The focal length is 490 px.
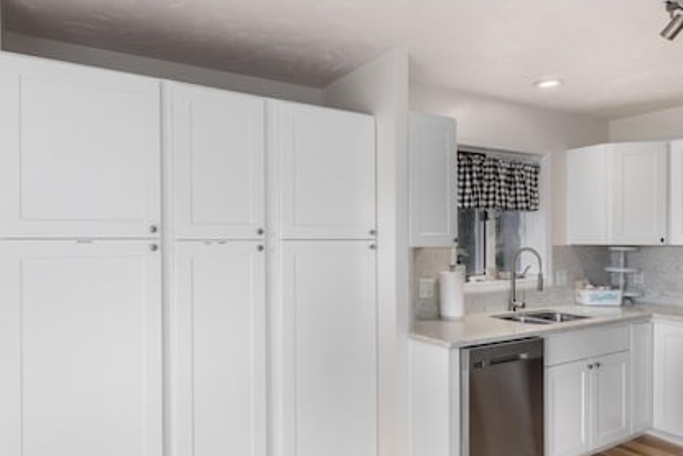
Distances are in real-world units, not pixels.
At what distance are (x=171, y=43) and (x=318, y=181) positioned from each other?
103 cm

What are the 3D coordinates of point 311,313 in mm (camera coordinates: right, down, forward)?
(-161, 446, 2528)

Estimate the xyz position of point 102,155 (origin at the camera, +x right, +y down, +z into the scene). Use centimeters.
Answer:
(-99, -30, 196)

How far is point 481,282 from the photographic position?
3566 mm

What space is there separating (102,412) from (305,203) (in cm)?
132

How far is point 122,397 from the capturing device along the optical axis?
6.57ft

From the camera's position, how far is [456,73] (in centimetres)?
305

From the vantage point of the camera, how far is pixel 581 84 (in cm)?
331

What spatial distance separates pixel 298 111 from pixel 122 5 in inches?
36.3

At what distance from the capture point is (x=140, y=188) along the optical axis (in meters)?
2.04

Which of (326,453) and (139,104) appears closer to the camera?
(139,104)

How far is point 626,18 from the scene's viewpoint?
2.31 m

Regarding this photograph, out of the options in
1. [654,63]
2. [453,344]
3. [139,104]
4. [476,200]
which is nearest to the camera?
[139,104]

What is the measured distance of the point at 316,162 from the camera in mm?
2539

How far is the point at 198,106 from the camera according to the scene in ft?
7.22

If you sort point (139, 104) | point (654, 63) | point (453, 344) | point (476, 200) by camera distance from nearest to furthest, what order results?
1. point (139, 104)
2. point (453, 344)
3. point (654, 63)
4. point (476, 200)

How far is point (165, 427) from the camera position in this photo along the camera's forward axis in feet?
6.97

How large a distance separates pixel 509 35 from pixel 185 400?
2350 millimetres

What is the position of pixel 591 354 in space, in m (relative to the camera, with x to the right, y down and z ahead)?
(1.56, 0.80, 3.15)

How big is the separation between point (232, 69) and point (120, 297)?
1.51 meters

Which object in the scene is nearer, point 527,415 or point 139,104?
point 139,104

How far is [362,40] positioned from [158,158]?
1.19m

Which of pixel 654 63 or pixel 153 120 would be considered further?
pixel 654 63
